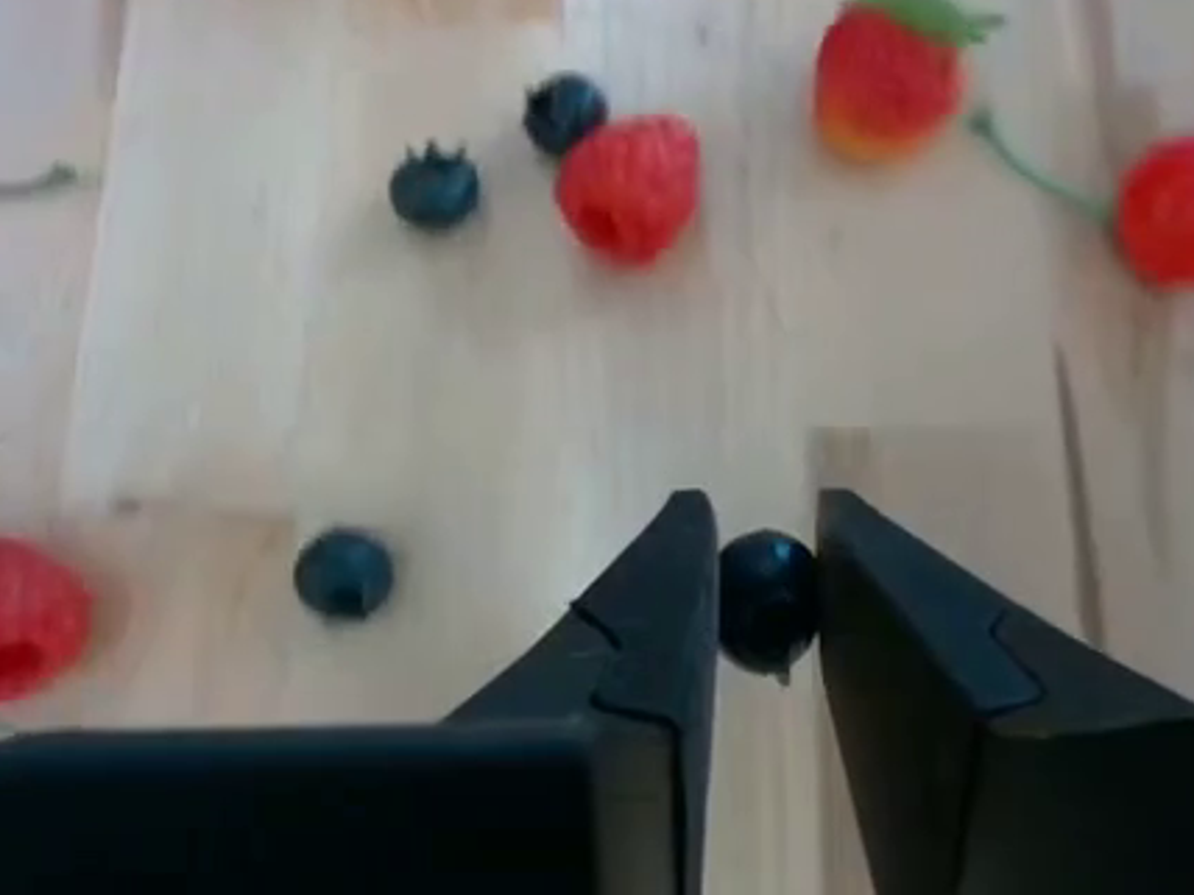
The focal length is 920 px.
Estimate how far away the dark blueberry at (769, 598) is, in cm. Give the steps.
Actual size ≈ 1.6 cm
Opposite edges: (769, 531), (769, 673)
Size in the image = 673 − 531 = 142 px
Distance = focal length × actual size ÷ size in the image = 920 × 1.6 ÷ 142 = 10.4 cm
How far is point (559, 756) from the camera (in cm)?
3.5
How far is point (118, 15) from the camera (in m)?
0.18
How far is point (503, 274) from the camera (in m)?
0.16
